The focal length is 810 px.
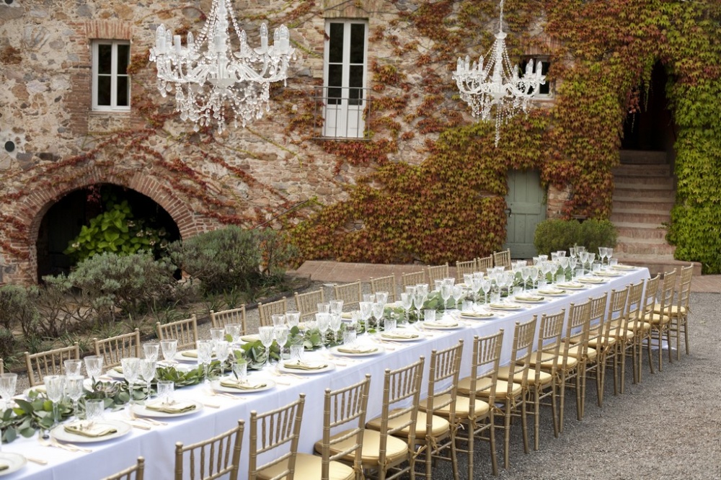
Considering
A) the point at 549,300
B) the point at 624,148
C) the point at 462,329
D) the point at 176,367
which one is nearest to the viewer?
the point at 176,367

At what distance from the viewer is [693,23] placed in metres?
12.8

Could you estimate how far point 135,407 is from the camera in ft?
12.0

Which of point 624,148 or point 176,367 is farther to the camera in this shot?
point 624,148

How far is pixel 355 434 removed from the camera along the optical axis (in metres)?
4.09

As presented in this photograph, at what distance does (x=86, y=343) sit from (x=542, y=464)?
186 inches

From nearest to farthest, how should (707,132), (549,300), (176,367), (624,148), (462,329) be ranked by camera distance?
(176,367), (462,329), (549,300), (707,132), (624,148)

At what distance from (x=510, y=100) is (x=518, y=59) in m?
0.68

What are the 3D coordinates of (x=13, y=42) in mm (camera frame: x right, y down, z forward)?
(-5756, -3270, 13375)

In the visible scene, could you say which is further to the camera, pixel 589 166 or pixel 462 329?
pixel 589 166

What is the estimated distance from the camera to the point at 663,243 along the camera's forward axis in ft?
43.7

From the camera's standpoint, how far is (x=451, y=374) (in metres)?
4.78

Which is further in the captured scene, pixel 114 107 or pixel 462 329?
pixel 114 107

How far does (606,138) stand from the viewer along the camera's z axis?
42.8 feet

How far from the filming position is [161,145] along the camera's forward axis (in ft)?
44.3

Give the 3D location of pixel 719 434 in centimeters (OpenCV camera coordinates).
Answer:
(264, 143, 593)

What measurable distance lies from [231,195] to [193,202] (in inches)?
25.6

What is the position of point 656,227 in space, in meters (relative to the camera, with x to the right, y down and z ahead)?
(4.97, -0.21, 13.55)

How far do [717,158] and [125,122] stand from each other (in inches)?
384

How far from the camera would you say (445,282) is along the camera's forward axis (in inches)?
257

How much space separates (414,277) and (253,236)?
383 centimetres

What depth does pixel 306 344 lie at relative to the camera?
4895 millimetres

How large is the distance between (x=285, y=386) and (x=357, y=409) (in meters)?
0.39
